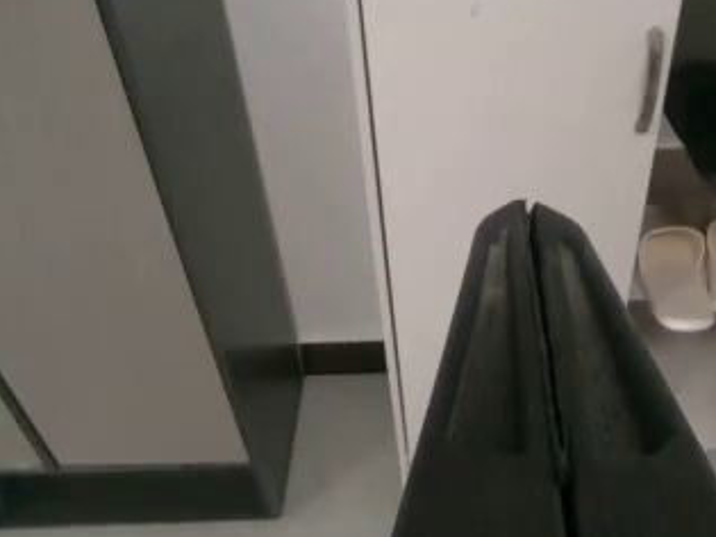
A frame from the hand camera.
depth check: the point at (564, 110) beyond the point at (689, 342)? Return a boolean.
false
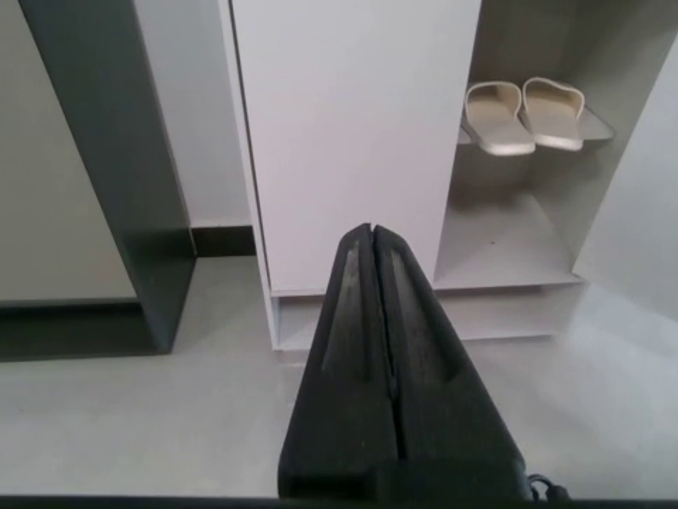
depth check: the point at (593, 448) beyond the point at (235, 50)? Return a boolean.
true
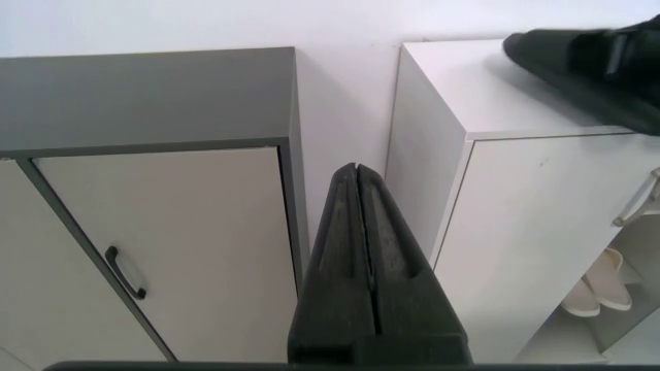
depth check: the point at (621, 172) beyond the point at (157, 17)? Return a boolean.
false
